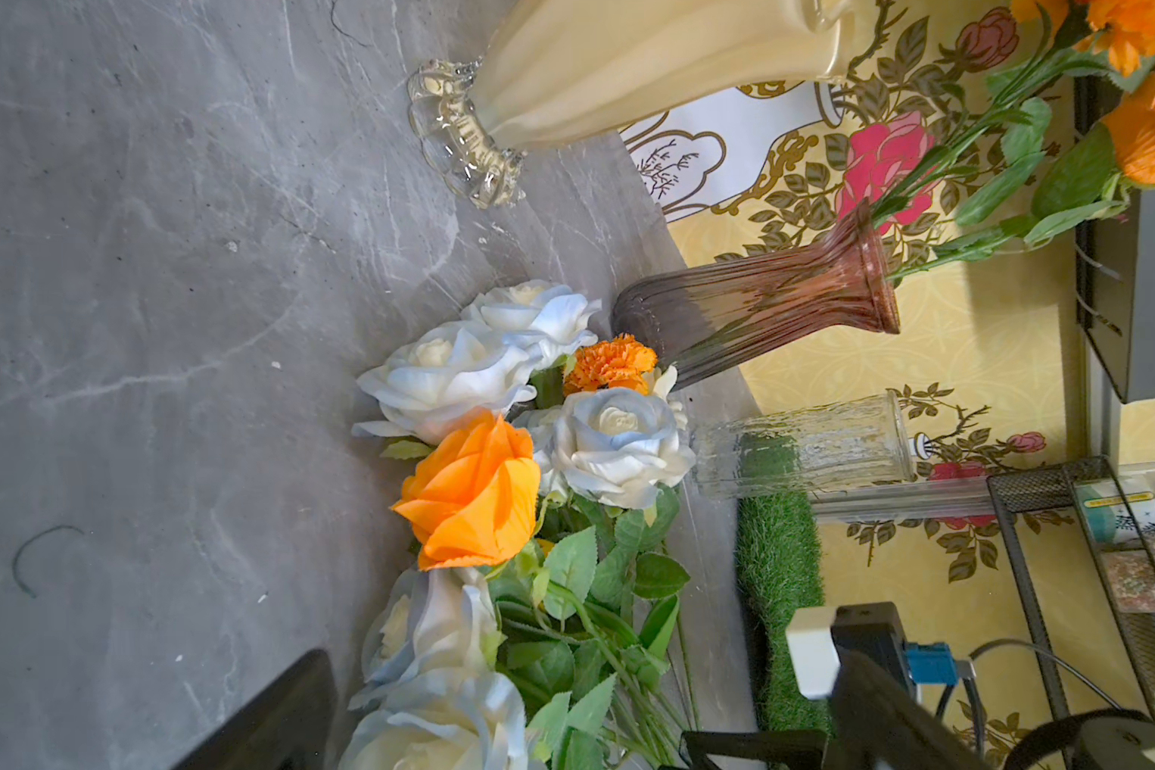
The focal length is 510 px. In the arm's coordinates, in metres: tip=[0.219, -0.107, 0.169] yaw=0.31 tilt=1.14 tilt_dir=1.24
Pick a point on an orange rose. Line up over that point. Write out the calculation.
Orange rose: pixel (468, 496)
Spot straight below the gripper: (223, 636)
Gap right in the picture ≈ 0.050 m
Gap up in the picture ≈ 0.048 m
Picture right, in the arm's axes = (cos(yaw), sin(yaw)) = (cos(0.31), sin(0.31)) = (0.952, 0.305)
Picture up, in the arm's axes = (-sin(yaw), cos(yaw)) = (-0.305, 0.952)
Move = gap right × picture right + gap up × picture up = 0.050 × (0.952, 0.305) + 0.048 × (-0.305, 0.952) = (0.033, 0.061) m
Goal = tip + move = (0.219, -0.107) + (0.033, 0.061) = (0.252, -0.046) m
Distance to move = √(0.033² + 0.061²) = 0.069 m
Already lined up (within 0.02 m)? 0.069 ≥ 0.02, so no
